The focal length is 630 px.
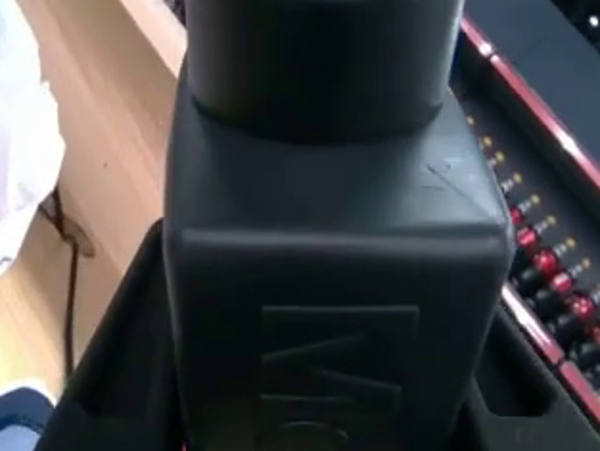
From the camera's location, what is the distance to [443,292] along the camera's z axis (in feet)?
0.21

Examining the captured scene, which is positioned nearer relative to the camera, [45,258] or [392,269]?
[392,269]

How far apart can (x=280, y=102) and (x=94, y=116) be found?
52.8cm

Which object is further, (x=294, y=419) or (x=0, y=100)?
(x=0, y=100)

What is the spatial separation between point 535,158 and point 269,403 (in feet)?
7.75

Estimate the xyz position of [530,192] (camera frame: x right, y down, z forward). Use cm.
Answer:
(79.0, -10.9, 225.7)

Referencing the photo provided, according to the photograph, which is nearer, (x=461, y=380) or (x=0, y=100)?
(x=461, y=380)

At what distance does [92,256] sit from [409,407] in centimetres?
46.8

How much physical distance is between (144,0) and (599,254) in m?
2.11

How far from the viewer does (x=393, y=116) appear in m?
0.07

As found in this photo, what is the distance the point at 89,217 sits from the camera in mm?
542

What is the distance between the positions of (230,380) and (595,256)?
2370mm

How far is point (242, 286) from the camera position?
0.200ft

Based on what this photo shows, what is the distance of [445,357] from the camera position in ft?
0.23

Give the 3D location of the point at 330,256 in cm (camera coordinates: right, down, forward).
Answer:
(0.3, 0.3, 6.0)

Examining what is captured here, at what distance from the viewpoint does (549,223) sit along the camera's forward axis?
2.24m

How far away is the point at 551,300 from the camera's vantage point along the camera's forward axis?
220.6cm

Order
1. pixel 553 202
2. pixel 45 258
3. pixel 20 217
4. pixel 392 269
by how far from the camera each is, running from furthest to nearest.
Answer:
pixel 553 202 > pixel 45 258 > pixel 20 217 > pixel 392 269

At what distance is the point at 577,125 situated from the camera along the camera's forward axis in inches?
90.58

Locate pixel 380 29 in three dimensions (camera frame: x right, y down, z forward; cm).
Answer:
(0.8, -1.9, 6.3)

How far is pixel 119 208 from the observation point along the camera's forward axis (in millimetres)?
539

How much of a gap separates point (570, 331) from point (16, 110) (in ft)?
7.11

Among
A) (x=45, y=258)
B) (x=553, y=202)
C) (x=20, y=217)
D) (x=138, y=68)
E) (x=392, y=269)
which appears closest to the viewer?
(x=392, y=269)
